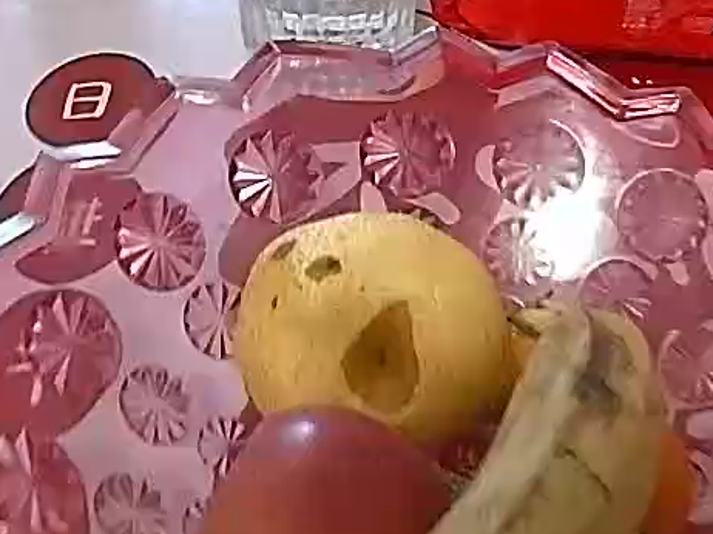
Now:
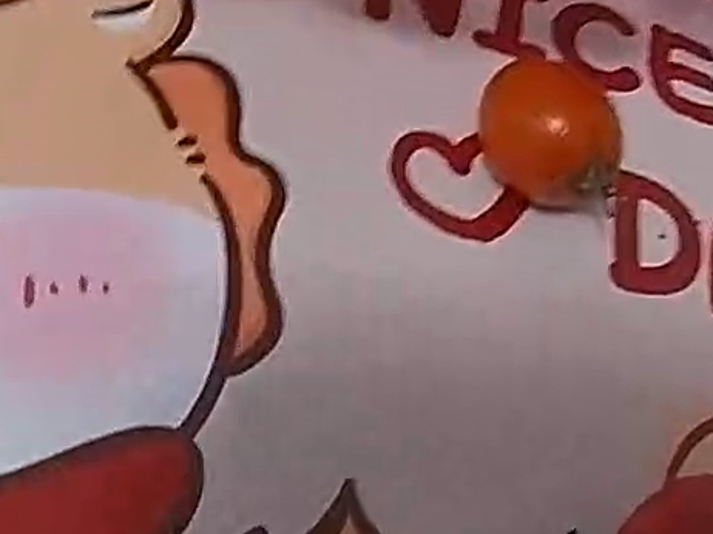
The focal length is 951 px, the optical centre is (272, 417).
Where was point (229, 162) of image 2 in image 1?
out of view
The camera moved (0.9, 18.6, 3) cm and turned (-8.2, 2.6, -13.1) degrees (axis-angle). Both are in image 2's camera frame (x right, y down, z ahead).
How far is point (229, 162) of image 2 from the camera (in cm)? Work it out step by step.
Same point in image 1: out of view, so can't triangulate
Estimated depth ≈ 17.9 cm
